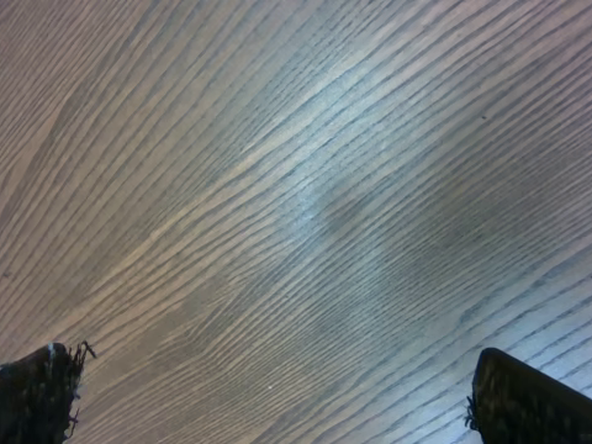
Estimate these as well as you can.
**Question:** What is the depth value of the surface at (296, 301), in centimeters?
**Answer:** 27.3 centimeters.

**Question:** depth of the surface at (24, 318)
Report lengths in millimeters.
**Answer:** 339 millimeters.

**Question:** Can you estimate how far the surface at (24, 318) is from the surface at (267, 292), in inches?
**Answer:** 9.0 inches.

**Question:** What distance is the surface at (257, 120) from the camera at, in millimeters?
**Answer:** 260 millimeters.

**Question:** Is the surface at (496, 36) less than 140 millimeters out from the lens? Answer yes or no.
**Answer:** No.

